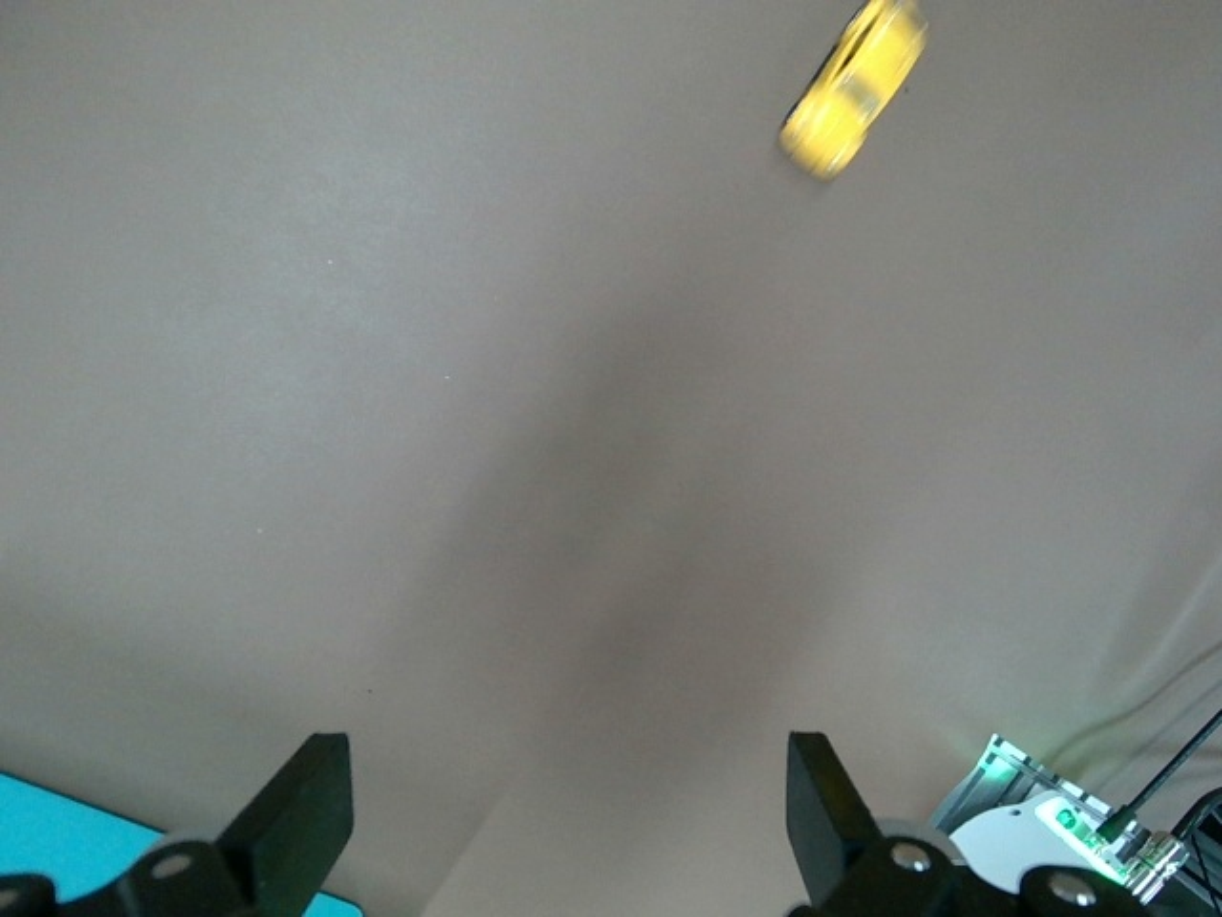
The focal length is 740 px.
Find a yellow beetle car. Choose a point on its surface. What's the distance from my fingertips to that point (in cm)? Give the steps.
Where the fingertips would meet: at (570, 746), depth ≈ 16.4 cm
Yellow beetle car: at (881, 46), depth ≈ 45.7 cm
Forward = object depth − fingertip depth = 45.7 − 16.4 = 29.3 cm
Right of the fingertips ≈ 17.5 cm
Down from the fingertips ≈ -32.4 cm
Distance = √(forward² + right² + down²) = √(29.3² + 17.5² + (-32.4)²) = 47.1 cm
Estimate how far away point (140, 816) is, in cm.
46.7
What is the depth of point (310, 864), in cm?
13.2
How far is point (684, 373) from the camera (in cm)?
48.8
